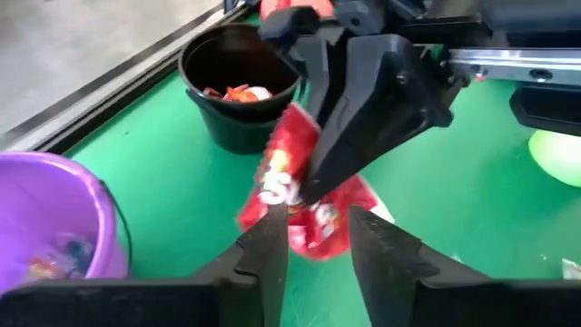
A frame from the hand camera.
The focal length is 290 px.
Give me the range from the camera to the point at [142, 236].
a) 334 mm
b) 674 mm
a) 334 mm

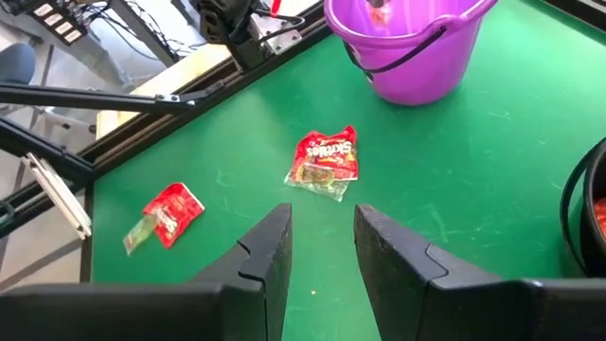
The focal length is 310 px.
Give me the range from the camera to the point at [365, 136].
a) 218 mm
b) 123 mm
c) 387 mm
c) 387 mm

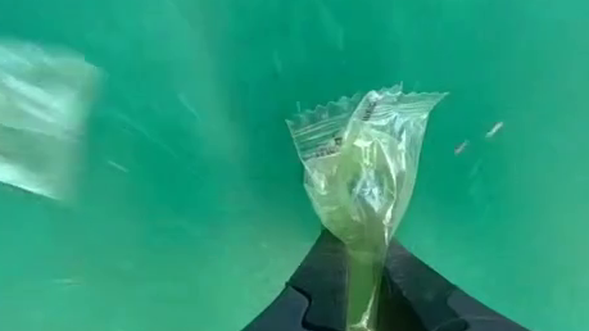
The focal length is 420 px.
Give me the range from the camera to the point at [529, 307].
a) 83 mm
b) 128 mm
b) 128 mm

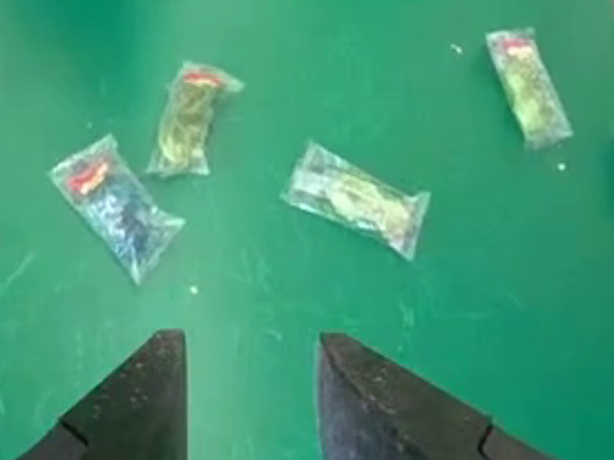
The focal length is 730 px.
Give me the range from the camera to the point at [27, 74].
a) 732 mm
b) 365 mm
b) 365 mm

